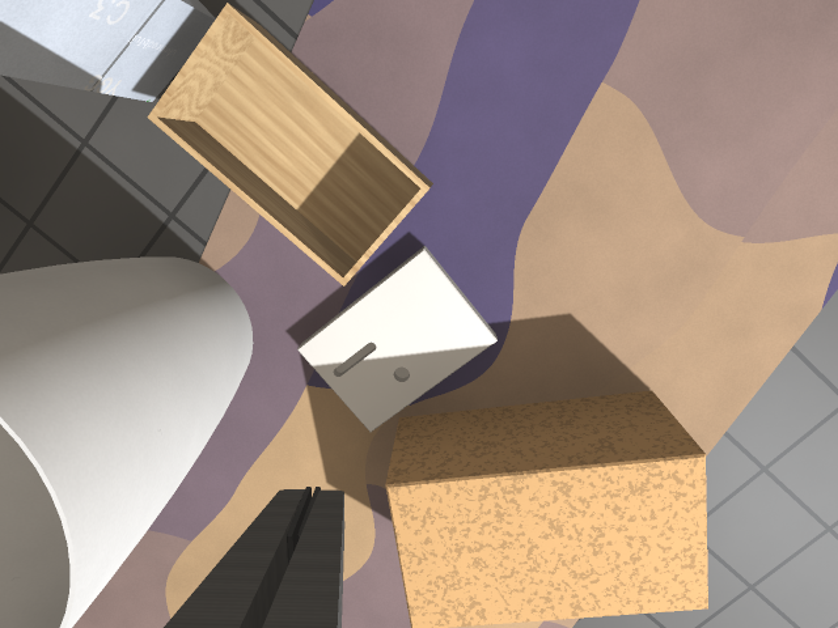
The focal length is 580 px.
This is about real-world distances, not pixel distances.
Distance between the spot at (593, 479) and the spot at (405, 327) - 90mm
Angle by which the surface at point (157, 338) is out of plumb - 3 deg
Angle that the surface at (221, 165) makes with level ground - 89 deg
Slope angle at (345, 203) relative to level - 0 deg
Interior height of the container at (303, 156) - 31mm
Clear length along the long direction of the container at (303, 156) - 82mm
